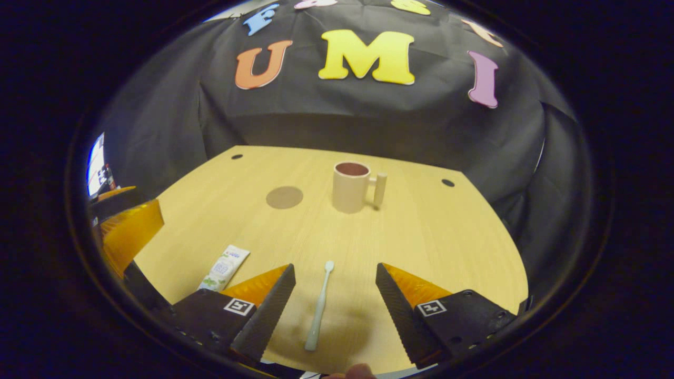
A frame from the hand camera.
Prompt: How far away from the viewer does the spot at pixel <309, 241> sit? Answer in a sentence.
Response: That's 282 millimetres.

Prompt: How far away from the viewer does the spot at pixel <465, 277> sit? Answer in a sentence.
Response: That's 204 millimetres.

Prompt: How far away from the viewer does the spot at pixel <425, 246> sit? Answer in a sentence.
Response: That's 276 millimetres.

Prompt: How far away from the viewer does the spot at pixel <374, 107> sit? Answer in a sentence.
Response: That's 530 millimetres.

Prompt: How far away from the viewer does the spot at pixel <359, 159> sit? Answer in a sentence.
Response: That's 621 millimetres.

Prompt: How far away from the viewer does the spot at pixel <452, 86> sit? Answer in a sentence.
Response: That's 382 millimetres.

